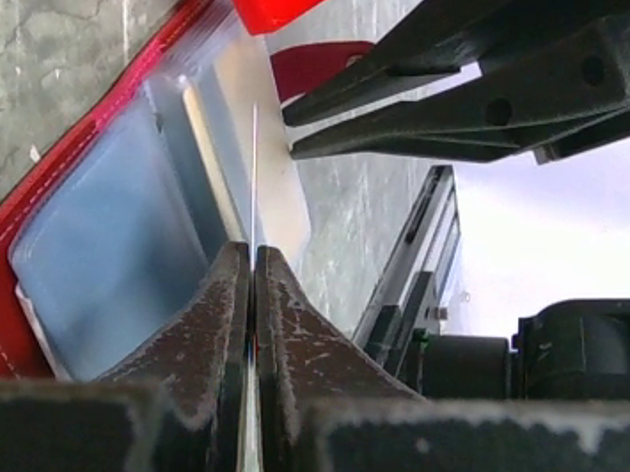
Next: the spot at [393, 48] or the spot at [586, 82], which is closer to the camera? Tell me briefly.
the spot at [586, 82]
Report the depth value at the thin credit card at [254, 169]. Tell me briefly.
21.8 cm.
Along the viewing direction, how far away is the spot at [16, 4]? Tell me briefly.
About 14.3 cm.
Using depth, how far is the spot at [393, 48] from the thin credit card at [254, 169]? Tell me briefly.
approx 5.8 cm
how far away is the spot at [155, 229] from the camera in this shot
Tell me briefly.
That's 17.8 cm.
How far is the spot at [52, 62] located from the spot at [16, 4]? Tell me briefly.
It's about 1.6 cm.
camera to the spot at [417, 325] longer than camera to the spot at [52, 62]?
Yes.
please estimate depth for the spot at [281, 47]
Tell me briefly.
About 28.5 cm from the camera.
